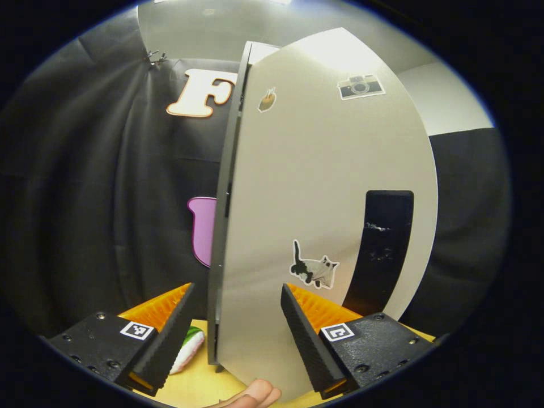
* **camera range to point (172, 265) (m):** 0.553
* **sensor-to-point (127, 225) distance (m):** 0.466
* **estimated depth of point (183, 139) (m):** 0.545
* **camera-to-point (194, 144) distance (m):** 0.558
